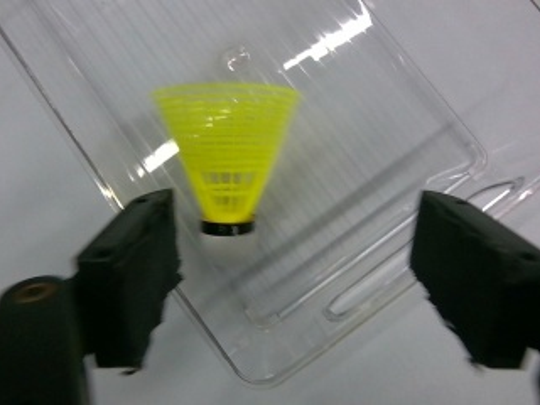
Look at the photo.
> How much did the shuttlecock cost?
The photo can't show what the shuttlecock cost, so I can't tell.
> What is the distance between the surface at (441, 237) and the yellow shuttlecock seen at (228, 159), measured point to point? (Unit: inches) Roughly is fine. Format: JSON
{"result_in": 4}
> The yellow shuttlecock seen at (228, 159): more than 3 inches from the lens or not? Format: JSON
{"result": true}
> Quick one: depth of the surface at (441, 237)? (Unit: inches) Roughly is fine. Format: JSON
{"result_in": 3}
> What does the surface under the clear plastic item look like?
It is a plain, pale grey or white surface.
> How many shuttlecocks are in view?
There is one shuttlecock in view.
